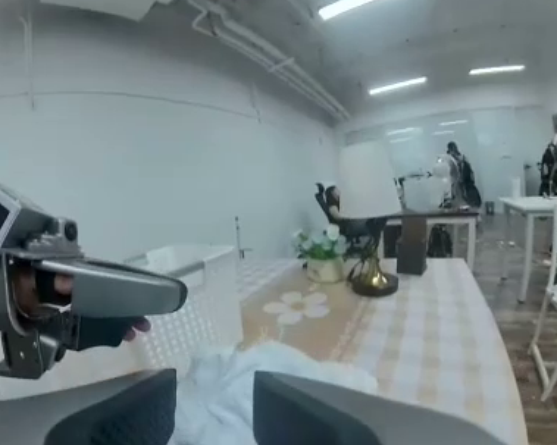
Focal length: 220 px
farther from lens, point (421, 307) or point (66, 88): Point (66, 88).
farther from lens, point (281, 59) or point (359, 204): Point (281, 59).
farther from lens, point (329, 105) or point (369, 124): Point (369, 124).
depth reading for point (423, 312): 44.7 centimeters.
